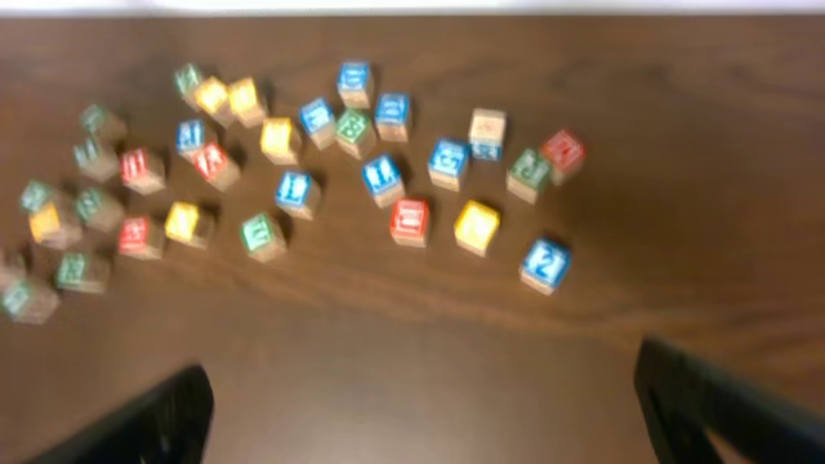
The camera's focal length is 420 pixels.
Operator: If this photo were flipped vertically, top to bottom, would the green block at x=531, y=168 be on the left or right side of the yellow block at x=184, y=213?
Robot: Right
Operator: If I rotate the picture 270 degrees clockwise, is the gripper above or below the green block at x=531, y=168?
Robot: Below
